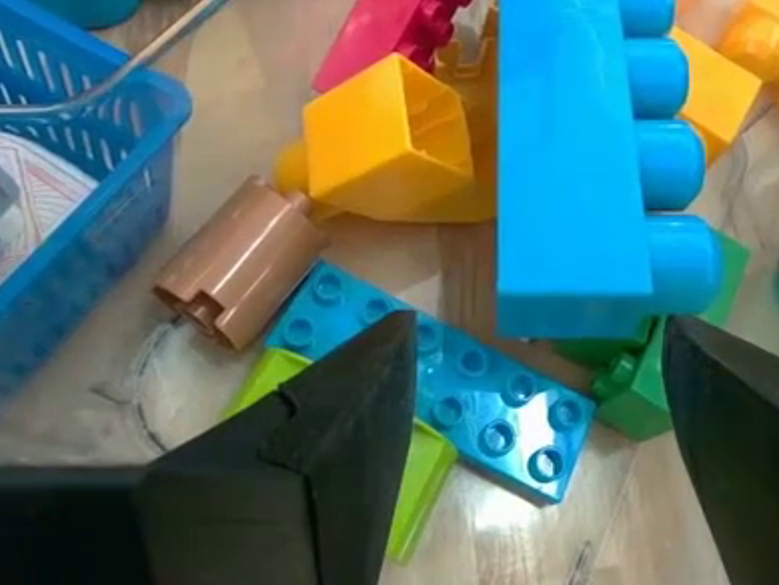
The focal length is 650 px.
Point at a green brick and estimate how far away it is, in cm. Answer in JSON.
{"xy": [433, 455], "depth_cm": 17.4}
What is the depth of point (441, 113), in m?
0.196
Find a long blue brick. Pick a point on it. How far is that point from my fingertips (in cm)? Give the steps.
Where the fingertips would meet: pixel (543, 340), depth: about 10.9 cm
Long blue brick: pixel (607, 263), depth: about 16.1 cm
Forward = object depth - fingertip depth = 16.1 - 10.9 = 5.2 cm
Right of the fingertips: about 2.1 cm
Down from the fingertips: about -1.0 cm
Total distance = sqrt(forward^2 + right^2 + down^2) = sqrt(5.2^2 + 2.1^2 + (-1.0)^2) = 5.7 cm
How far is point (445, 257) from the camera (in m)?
0.223
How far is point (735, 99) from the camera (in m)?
0.242
